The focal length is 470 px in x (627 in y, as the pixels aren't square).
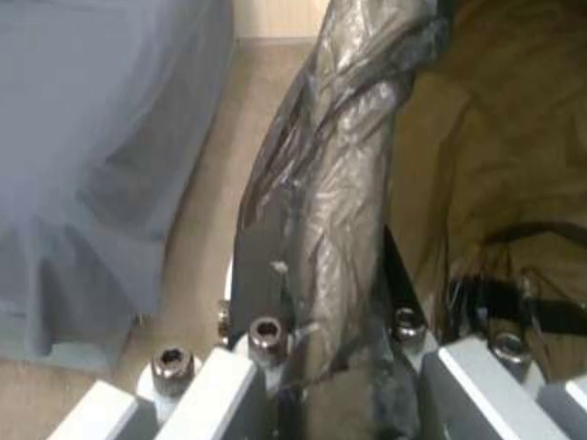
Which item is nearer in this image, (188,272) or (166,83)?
(166,83)

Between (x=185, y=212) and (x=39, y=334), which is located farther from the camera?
(x=185, y=212)

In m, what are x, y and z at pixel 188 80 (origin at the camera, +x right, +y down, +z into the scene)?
(-0.166, -0.165, 0.734)

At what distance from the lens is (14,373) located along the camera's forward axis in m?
0.686

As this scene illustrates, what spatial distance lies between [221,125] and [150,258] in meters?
0.473

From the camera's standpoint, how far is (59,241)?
464 mm

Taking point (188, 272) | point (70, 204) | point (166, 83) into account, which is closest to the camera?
point (70, 204)

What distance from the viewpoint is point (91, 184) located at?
0.500m

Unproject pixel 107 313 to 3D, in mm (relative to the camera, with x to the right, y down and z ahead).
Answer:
(-220, 85, 542)

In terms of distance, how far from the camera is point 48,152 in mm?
490

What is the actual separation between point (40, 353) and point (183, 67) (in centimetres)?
37.6

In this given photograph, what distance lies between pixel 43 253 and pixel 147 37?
0.286 metres

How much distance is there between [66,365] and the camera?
2.221ft

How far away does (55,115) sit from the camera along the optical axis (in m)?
0.530

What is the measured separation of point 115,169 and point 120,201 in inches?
1.17

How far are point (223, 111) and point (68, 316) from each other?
0.601m

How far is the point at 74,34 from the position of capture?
0.644m

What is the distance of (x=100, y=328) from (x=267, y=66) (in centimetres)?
71.3

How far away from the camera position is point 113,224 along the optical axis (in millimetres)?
528

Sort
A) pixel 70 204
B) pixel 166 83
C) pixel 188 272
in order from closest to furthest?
1. pixel 70 204
2. pixel 166 83
3. pixel 188 272

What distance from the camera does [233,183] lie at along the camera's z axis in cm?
90.0

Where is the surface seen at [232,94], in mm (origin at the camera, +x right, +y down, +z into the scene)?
(-140, -215, 1078)
